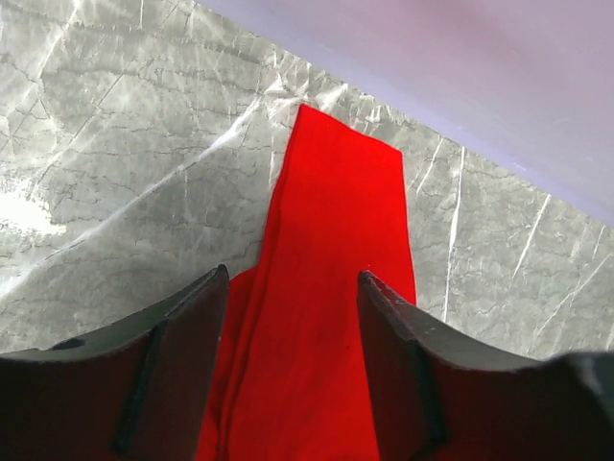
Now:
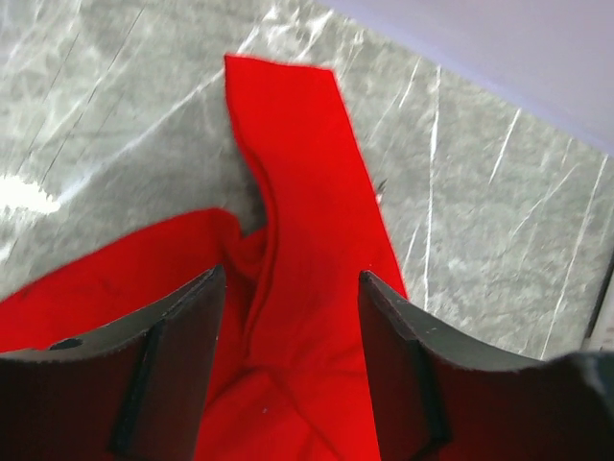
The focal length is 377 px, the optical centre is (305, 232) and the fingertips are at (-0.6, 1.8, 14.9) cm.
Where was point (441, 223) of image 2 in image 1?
[458, 322]
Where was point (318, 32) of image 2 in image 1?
[330, 106]
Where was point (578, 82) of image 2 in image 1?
out of view
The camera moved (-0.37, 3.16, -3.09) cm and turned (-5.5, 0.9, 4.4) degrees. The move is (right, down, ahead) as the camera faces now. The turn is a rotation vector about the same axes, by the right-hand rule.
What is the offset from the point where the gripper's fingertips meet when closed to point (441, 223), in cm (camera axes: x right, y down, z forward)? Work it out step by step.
Same point in image 1: (458, 322)
Lens distortion: small
Without the rotation = (458, 322) rotated by (5.5, -0.9, -4.4) degrees = (454, 273)
Disparity in y = 273 - 223 = 50 px
Pixels from centre = 273 - 232 = 41 px
Depth = (focal length * move down - pixels from centre * move ahead) / disparity = (377 * 3.16 - 41 * (-3.09)) / 50 = (1191.32 - (-126.69)) / 50 = 1318.01 / 50 = 26.4 cm
Right of the camera = (x - centre x) * depth / focal length = (441 - 305) * 26.4 / 377 = 9.5 cm
Down from the camera = (y - centre y) * depth / focal length = (223 - 232) * 26.4 / 377 = -0.6 cm
From the fingertips = (right, down, depth) - fingertips = (9.5, -0.6, 26.4) - (-0.6, 1.8, 14.9) = (10.1, -2.4, 11.5) cm
Would the fingertips close on that exact spot? no
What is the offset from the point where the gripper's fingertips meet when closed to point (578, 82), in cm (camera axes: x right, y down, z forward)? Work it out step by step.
Same point in image 1: out of view, so can't triangulate
Depth: about 25.0 cm
Right of the camera: about 18.3 cm
Down from the camera: about -10.1 cm
From the fingertips = (right, down, depth) - fingertips = (18.3, -10.1, 25.0) - (-0.6, 1.8, 14.9) = (18.9, -11.9, 10.1) cm
Would the fingertips close on that exact spot? no
